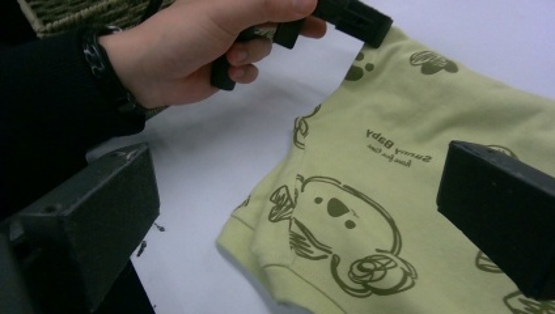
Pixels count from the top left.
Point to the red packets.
I can't see the red packets here.
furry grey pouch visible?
Nope.
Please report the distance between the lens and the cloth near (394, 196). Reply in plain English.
Roughly 7.2 inches.
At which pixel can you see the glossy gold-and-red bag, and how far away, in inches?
I'd need a view that shows the glossy gold-and-red bag, and this one doesn't.
